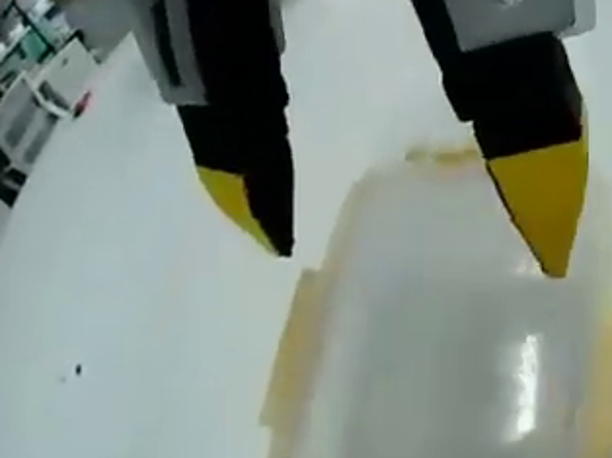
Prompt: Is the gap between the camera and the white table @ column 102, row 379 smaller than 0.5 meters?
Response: Yep.

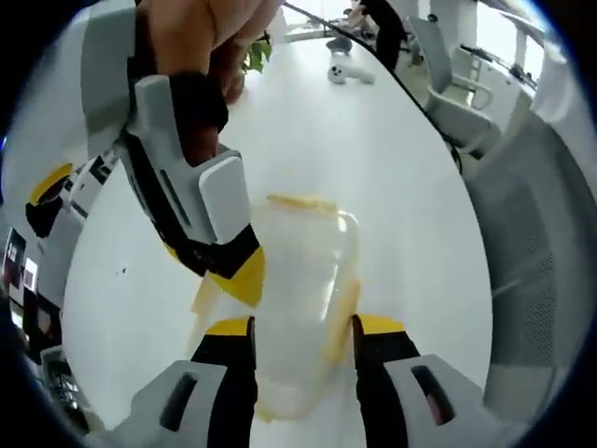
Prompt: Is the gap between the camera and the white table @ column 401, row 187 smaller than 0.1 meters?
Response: Nope.

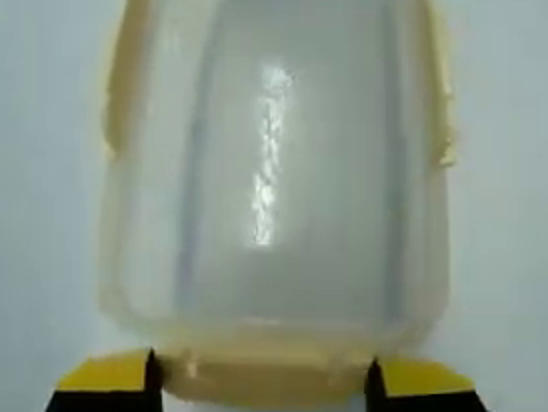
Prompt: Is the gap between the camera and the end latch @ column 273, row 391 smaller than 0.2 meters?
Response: Yep.

